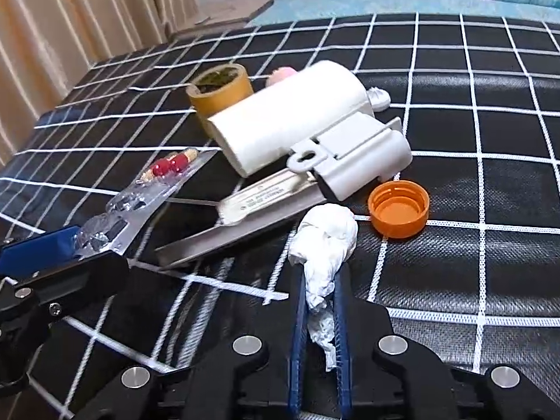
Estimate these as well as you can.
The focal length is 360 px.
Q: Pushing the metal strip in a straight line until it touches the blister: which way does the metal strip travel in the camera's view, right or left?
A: left
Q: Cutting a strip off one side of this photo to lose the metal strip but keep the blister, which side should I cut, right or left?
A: right
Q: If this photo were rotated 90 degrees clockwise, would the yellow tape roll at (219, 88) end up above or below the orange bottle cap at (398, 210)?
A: above
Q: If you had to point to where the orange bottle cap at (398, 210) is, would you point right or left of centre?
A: right
